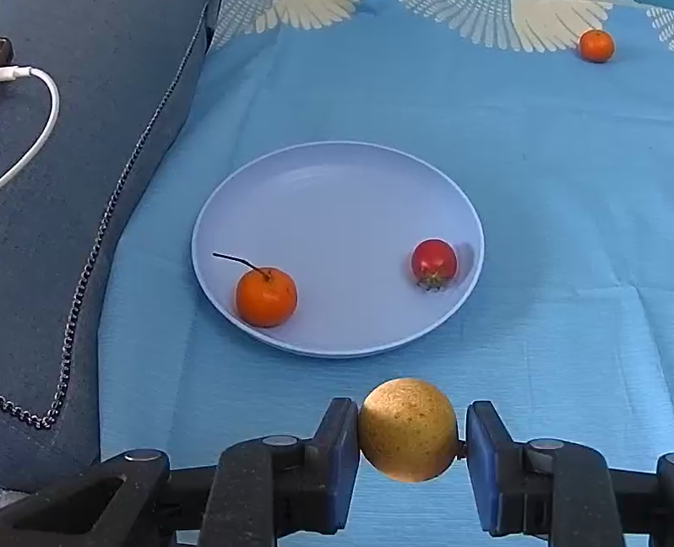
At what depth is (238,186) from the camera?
1.526ft

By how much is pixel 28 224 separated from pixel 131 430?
5.07 inches

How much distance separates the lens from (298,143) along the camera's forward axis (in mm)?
525

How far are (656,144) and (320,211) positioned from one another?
0.327 metres

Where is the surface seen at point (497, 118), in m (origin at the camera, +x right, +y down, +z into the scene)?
(0.146, -0.143, 0.553)

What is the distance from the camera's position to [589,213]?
473 millimetres

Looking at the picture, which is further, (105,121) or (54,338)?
(105,121)

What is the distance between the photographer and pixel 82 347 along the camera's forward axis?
356mm

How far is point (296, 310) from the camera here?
1.334ft

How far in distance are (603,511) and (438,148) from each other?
0.473m

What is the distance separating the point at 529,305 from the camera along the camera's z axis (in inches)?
16.41

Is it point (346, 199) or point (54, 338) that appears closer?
point (54, 338)

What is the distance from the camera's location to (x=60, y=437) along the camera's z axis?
1.018 ft

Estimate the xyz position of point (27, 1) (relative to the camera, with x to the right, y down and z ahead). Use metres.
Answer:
(-0.240, -0.201, 0.402)

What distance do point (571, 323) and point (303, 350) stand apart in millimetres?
182

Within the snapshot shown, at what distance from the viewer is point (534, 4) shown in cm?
66.3

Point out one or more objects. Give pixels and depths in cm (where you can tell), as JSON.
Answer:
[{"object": "plate", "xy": [341, 170], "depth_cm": 48.8}, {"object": "stem", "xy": [243, 262]}, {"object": "red tomato", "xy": [434, 262], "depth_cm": 41.0}, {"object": "speckled yellow fruit", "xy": [407, 429], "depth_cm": 13.0}, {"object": "blue sheet", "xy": [602, 289], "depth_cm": 42.2}]

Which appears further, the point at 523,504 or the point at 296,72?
the point at 296,72
